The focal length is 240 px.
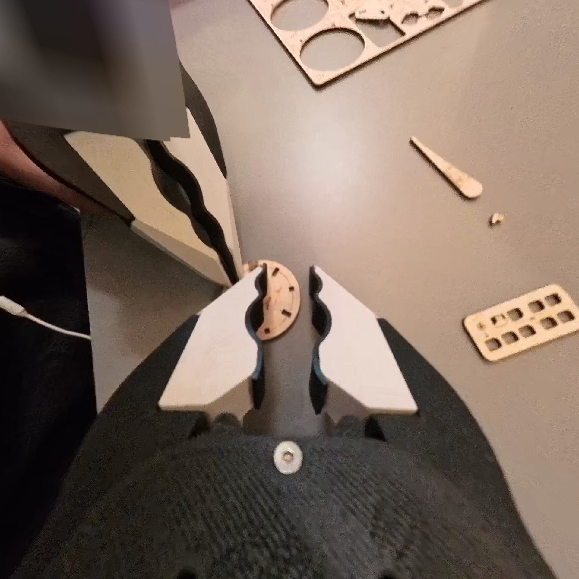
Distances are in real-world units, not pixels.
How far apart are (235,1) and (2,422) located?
0.397m

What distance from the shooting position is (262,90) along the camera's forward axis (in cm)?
20.7

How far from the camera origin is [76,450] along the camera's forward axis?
0.524 ft

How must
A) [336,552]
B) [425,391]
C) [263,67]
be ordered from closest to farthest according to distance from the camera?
1. [336,552]
2. [425,391]
3. [263,67]

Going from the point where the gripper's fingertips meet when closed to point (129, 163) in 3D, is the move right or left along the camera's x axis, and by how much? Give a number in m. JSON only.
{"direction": "left", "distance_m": 0.077}

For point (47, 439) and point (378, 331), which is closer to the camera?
point (378, 331)

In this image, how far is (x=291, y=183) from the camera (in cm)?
17.9

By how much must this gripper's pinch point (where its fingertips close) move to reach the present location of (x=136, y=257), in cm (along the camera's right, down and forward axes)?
(-11.5, -1.0, 3.1)

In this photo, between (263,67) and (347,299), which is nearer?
(347,299)

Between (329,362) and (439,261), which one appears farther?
(439,261)

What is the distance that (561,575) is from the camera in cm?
10.5

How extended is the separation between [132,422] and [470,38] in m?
0.313

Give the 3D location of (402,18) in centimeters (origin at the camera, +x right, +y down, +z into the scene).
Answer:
(9.2, -22.1, 19.8)

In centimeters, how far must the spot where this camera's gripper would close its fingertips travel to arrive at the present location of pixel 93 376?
16.3

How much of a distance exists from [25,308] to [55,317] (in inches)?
0.65

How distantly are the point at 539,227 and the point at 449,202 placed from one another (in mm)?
50

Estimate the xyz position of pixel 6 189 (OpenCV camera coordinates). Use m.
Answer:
(-0.205, -0.072, 0.176)

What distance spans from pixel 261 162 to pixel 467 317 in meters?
0.173

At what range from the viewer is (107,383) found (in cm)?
16.1

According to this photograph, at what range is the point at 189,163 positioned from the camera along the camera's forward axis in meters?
0.133

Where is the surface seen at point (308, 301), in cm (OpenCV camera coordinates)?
(1.2, 0.7, 15.4)

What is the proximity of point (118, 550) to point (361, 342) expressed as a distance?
0.235 ft

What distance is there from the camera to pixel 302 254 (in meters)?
0.163

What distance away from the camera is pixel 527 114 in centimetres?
16.3

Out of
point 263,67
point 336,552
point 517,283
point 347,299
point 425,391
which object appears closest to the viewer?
point 336,552

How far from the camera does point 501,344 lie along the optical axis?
129mm

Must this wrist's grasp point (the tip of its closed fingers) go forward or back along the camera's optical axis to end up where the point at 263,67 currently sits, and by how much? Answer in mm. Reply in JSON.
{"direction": "forward", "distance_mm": 61}
